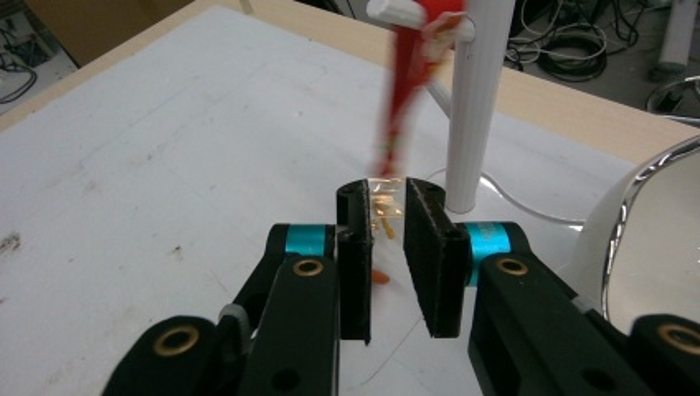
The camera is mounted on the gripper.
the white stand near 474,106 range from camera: 16.2 cm
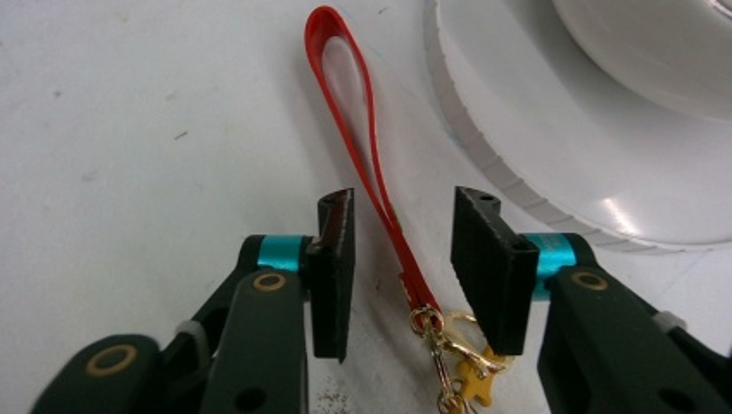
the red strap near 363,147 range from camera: 13.3 cm
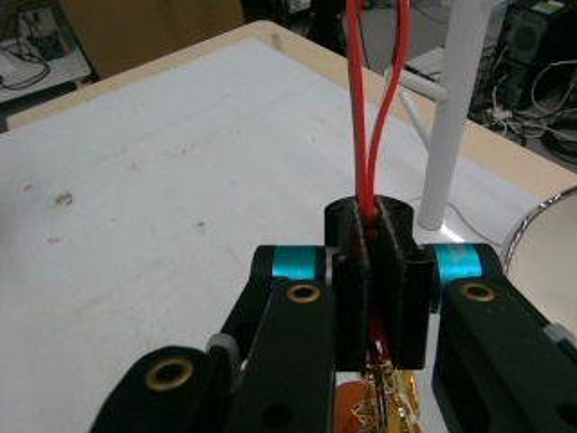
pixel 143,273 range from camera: 33.7 cm
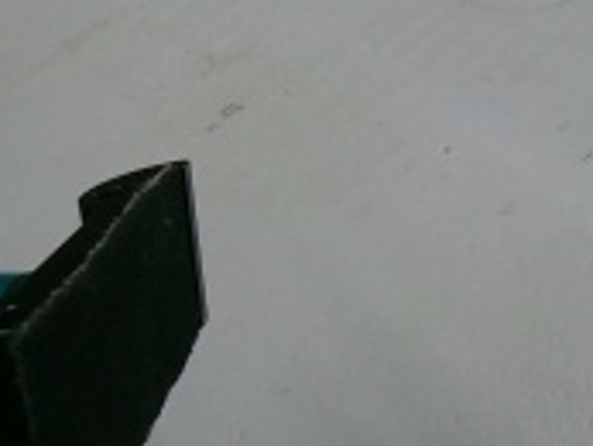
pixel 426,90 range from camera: 25.1 cm
